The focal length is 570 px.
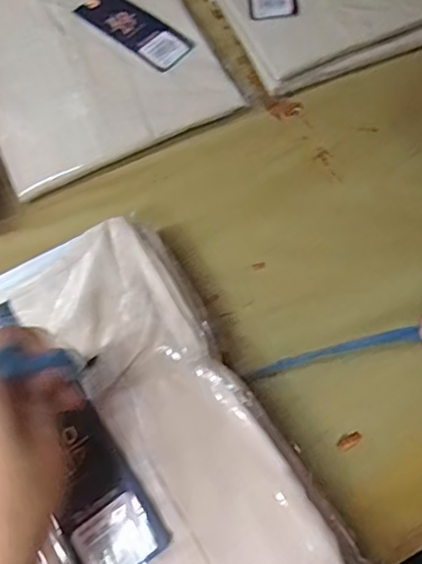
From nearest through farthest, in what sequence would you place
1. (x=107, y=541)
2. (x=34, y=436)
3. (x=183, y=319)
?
(x=34, y=436) < (x=107, y=541) < (x=183, y=319)

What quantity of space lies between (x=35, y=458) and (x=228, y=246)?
249 mm

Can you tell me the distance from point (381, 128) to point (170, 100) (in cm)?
19.0

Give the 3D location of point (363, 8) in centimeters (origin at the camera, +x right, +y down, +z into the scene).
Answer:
(13.8, -24.6, 48.7)

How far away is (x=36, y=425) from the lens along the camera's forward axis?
0.259m

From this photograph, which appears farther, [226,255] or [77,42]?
[77,42]

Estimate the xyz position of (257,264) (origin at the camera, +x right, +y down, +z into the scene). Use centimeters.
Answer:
(3.7, -1.4, 45.2)

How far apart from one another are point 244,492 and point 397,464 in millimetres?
129

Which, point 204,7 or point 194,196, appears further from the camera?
point 204,7

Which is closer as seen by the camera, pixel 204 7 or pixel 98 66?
pixel 98 66

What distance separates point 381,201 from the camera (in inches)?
18.53

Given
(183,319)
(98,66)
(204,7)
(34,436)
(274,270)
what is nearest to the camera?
(34,436)

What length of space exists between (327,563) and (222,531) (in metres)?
0.057

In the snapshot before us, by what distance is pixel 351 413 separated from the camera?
405 millimetres

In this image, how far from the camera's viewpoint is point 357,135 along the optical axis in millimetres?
494

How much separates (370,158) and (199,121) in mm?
152

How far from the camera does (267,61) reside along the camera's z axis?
48.3 centimetres

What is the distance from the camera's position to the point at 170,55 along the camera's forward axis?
19.70 inches

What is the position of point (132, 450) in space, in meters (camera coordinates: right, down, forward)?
(-0.043, 0.092, 0.326)

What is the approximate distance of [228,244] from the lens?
1.509 ft

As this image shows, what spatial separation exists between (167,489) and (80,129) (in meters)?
0.308

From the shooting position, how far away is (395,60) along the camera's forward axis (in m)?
0.505

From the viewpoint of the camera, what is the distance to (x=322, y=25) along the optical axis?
0.482 m
